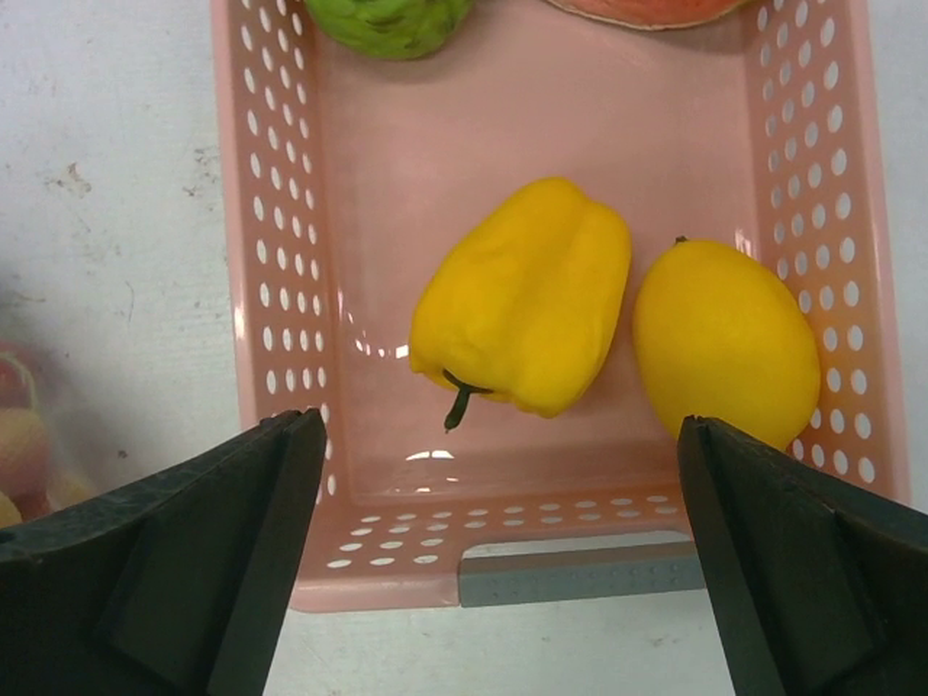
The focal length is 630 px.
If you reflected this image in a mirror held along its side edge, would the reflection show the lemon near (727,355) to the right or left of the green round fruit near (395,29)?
left
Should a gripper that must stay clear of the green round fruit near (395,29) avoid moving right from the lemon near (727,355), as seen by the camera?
no
